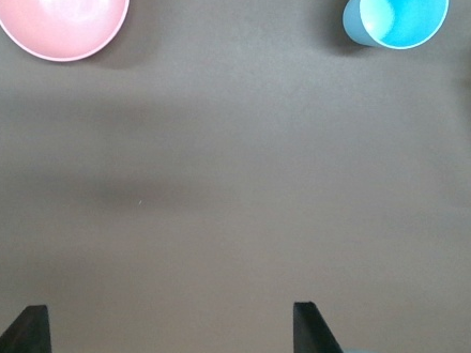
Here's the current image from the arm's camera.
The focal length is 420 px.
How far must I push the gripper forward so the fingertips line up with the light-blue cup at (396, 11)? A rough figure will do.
About 28 centimeters
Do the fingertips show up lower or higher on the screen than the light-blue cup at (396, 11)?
Lower
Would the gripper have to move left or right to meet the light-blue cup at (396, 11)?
Right
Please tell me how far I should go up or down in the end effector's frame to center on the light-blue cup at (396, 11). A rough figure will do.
18 centimeters up
